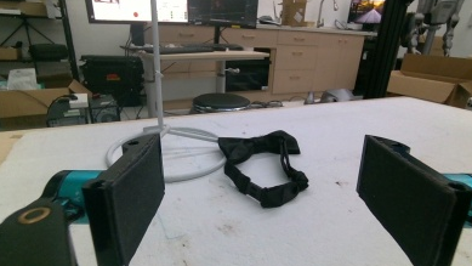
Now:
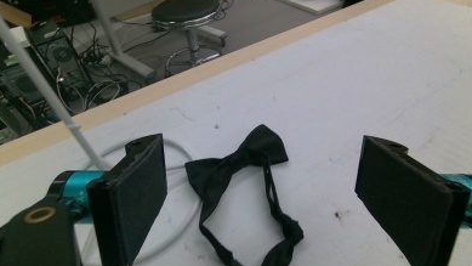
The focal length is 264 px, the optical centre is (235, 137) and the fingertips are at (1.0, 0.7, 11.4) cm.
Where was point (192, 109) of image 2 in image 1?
[226, 123]
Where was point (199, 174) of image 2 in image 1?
[228, 143]
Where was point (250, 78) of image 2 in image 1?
[274, 115]
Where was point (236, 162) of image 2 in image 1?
[258, 143]
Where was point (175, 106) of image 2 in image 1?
[213, 120]
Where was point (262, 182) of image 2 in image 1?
[278, 158]
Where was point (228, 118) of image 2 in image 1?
[254, 130]
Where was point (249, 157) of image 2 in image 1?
[269, 142]
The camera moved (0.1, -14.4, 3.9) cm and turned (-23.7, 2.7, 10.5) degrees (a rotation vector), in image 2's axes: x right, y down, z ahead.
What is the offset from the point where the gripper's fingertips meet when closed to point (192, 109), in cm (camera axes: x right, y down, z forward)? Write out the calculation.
In image 1: (226, 123)
Lens distortion: small
Without the rotation = (226, 123) rotated by (23.7, -2.7, -10.5) degrees = (198, 8)
Shift in y = 8 - 109 = -101 px
Pixels from centre = 8 - 137 = -129 px
Depth = (focal length * move down - pixels from centre * move ahead) / shift = (264 * (-14.4) - (-129) * 3.9) / (-101) = (-3801.6 - (-503.1)) / (-101) = -3298.5 / (-101) = 32.7 cm
Right of the camera = (x - centre x) * depth / focal length = (192 - 235) * 32.7 / 264 = -5.3 cm
Down from the camera = (y - centre y) * depth / focal length = (109 - 137) * 32.7 / 264 = -3.5 cm
From the fingertips = (right, down, depth) - fingertips = (-5.3, -3.5, 32.7) - (1.0, 0.7, 11.4) = (-6.3, -4.2, 21.3) cm
Between the fingers? no
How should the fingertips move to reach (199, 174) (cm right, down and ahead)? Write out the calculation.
In image 1: (228, 143)
Lens distortion: small
Without the rotation = (228, 143) rotated by (23.7, -2.7, -10.5) degrees = (205, 31)
Shift in y = 31 - 174 = -143 px
Pixels from centre = 31 - 137 = -106 px
Depth = (focal length * move down - pixels from centre * move ahead) / shift = (264 * (-14.4) - (-106) * 3.9) / (-143) = (-3801.6 - (-413.4)) / (-143) = -3388.2 / (-143) = 23.7 cm
Right of the camera = (x - centre x) * depth / focal length = (199 - 235) * 23.7 / 264 = -3.2 cm
Down from the camera = (y - centre y) * depth / focal length = (174 - 137) * 23.7 / 264 = 3.3 cm
From the fingertips = (right, down, depth) - fingertips = (-3.2, 3.3, 23.7) - (1.0, 0.7, 11.4) = (-4.2, 2.6, 12.3) cm
Between the fingers? no
